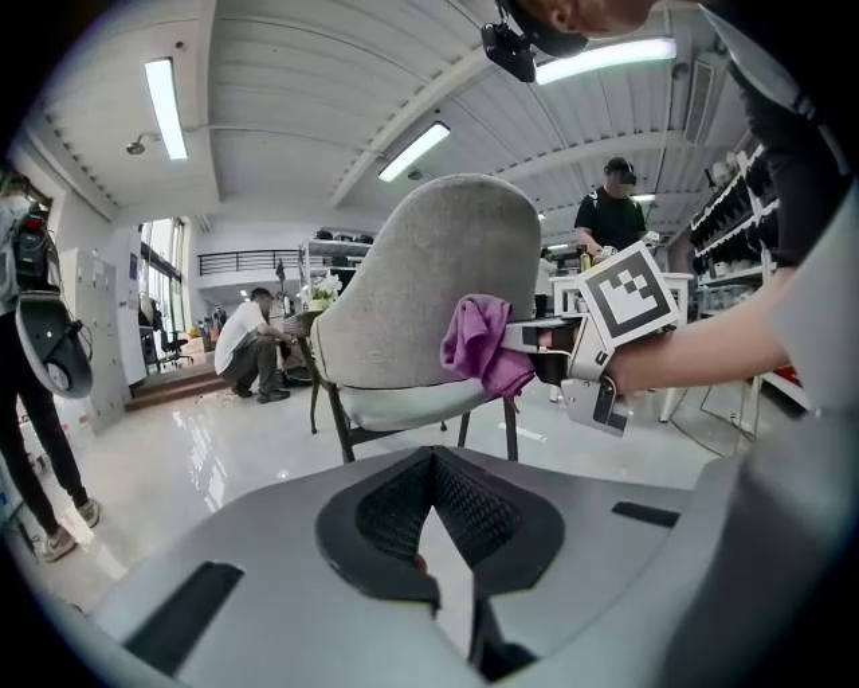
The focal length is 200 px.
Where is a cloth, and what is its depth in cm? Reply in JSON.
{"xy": [479, 347], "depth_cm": 22.5}
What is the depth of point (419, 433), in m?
1.092
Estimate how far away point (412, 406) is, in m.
0.445
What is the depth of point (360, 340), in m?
0.267
